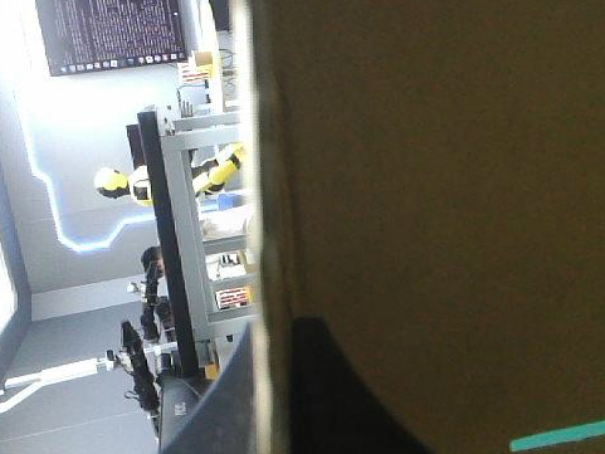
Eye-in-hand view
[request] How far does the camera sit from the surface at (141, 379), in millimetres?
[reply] 1704 millimetres
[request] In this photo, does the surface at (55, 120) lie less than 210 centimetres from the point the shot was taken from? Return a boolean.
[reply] false
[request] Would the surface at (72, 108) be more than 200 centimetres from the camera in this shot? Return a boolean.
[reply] true
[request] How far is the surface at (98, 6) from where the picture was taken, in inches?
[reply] 171.0 inches
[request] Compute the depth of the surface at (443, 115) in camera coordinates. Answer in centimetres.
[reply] 16.0 centimetres
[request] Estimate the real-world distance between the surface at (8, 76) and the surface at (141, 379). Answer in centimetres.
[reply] 339.7 centimetres
